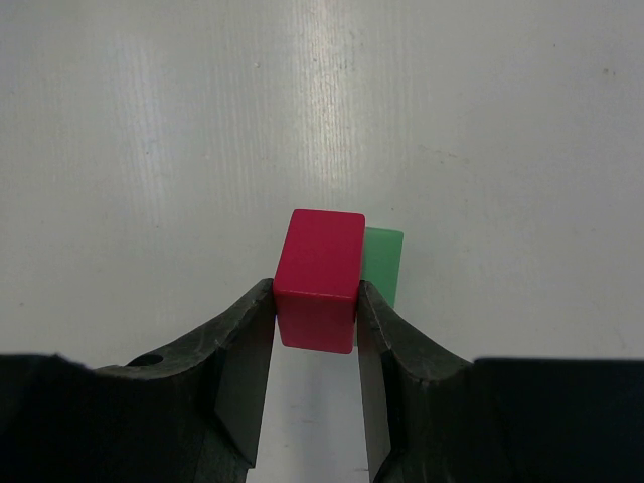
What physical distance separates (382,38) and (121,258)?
0.761 ft

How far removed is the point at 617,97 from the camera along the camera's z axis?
10.06 inches

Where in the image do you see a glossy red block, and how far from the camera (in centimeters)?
(320,264), 14.0 centimeters

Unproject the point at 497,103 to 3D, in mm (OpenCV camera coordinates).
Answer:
(110, -89, 259)

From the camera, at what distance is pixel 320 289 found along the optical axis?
13.3 cm

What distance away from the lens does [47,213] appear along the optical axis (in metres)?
0.273

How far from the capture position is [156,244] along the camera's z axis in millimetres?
271

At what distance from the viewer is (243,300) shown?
0.392ft

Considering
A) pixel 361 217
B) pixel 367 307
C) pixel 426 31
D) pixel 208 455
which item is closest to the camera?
pixel 208 455

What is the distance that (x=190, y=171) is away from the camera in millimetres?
268

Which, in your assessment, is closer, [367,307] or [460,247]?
[367,307]

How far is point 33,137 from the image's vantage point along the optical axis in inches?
10.70

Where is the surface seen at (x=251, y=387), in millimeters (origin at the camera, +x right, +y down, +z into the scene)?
(-21, 39, 103)

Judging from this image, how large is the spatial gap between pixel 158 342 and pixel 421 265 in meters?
0.188

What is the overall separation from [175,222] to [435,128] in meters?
0.186

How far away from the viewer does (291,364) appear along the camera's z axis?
10.59 inches

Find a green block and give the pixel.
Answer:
(384, 262)

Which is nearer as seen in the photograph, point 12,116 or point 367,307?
point 367,307

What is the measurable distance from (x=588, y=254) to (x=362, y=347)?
0.216 metres
